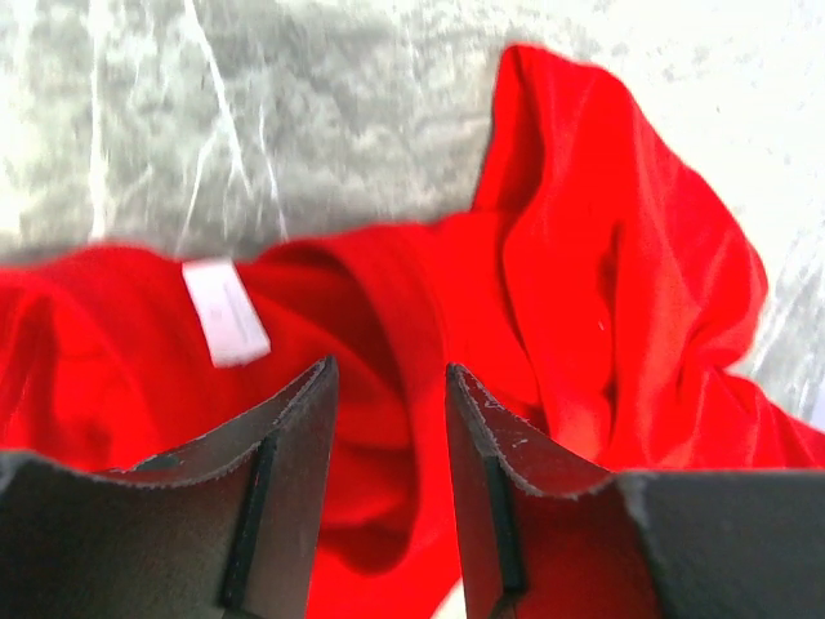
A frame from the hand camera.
> What distance is the white label at (233, 329) from the camera at? (Unit: cm) Answer in JSON.
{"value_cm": 13.0}
> In the real world, how long is the white label at (233, 329)? (Unit: cm) Answer in JSON.
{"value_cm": 2.9}
> How far apart are the red cloth at (597, 286) and the white label at (233, 329) in real space, point to point? (Unit: cm) Answer in JSON.
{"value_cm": 15.1}
> Please report the distance between the lens and the red cloth at (597, 286). (Unit: cm) Answer in JSON.
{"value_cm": 21.3}
> How much is the width of the white label at (233, 329)? (Unit: cm) Answer in JSON.
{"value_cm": 1.3}
